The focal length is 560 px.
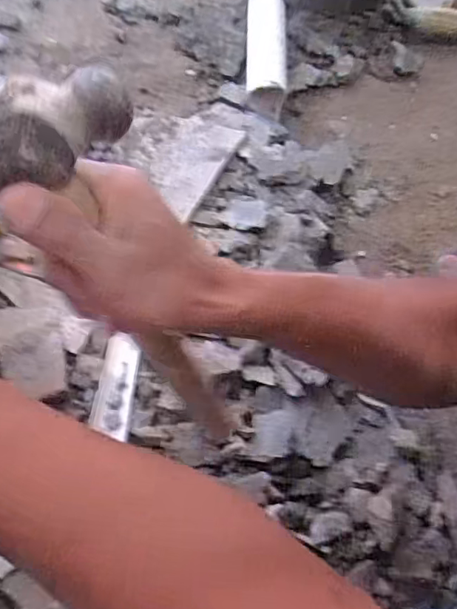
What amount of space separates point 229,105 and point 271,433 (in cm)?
40.1

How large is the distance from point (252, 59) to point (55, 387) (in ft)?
1.526

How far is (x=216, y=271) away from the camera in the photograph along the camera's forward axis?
0.291 meters

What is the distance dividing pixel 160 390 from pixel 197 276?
281mm

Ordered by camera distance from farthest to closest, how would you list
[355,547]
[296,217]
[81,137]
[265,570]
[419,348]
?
[296,217] > [355,547] > [419,348] > [265,570] > [81,137]

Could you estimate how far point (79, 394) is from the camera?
56.0 centimetres

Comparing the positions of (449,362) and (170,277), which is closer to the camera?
(170,277)

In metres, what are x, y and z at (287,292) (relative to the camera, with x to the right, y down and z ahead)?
(0.033, -0.007, 0.316)

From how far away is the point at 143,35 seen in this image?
71.3 cm

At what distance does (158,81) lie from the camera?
2.297ft

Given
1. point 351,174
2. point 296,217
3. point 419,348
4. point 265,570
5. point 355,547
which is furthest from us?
point 351,174

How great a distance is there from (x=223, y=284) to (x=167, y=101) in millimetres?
473

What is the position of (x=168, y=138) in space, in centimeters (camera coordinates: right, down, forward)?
(-7.1, -19.6, 64.8)

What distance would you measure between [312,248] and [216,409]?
0.630ft

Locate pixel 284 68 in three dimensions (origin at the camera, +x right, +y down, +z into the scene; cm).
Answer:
(7.3, -30.6, 70.4)

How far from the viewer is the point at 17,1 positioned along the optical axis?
2.327 ft

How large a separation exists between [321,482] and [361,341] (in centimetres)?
24.7

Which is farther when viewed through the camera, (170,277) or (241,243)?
(241,243)

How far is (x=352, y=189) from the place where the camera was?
0.667 meters

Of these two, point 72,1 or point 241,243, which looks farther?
point 72,1

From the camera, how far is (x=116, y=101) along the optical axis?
0.706 ft

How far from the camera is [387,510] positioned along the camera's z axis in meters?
0.533

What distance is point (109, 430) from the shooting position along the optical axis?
1.770 ft
